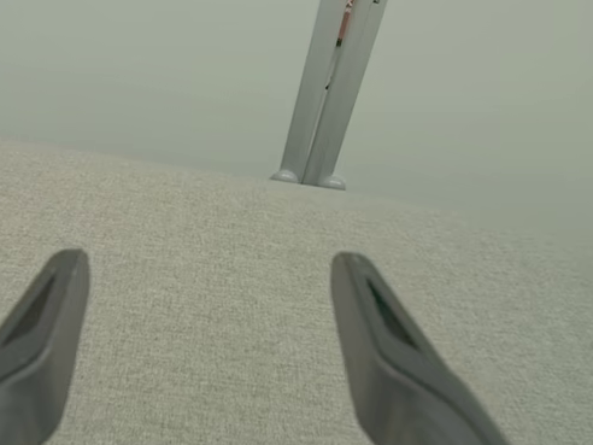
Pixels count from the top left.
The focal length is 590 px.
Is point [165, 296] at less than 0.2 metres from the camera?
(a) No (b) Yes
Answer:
(a) No
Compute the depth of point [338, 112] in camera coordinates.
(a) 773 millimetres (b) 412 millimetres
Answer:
(a) 773 millimetres
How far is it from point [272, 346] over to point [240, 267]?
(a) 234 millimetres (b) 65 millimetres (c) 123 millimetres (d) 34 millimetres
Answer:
(b) 65 millimetres
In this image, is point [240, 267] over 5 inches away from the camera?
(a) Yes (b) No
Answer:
(a) Yes
